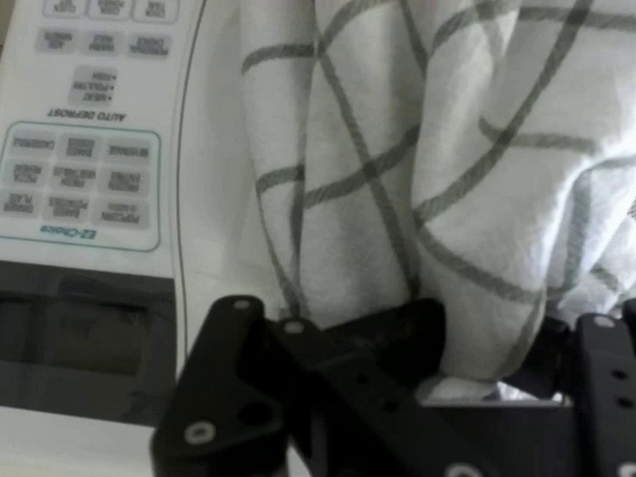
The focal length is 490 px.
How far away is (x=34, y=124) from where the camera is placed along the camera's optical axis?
18.4 cm

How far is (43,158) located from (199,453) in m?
0.14

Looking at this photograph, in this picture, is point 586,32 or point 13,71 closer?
point 586,32

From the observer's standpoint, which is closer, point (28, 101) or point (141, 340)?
point (141, 340)

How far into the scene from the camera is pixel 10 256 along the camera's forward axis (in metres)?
0.17

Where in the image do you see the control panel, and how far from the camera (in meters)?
(73,232), 0.174 meters

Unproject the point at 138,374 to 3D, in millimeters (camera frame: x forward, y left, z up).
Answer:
(163, 59, -45)

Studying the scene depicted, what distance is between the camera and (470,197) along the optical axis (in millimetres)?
121

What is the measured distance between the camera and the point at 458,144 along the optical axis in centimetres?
12.3

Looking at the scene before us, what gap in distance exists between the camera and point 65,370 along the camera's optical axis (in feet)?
0.54

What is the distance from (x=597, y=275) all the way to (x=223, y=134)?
0.13m

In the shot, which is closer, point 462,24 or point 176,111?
point 462,24

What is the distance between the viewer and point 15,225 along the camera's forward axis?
0.579 ft

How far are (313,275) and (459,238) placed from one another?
0.136 feet

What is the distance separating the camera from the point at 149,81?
183mm

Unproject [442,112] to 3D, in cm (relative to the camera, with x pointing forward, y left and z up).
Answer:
(12.1, -3.1, 3.2)

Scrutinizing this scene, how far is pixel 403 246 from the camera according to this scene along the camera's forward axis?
13.5 cm

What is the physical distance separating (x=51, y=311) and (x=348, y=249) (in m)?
0.11
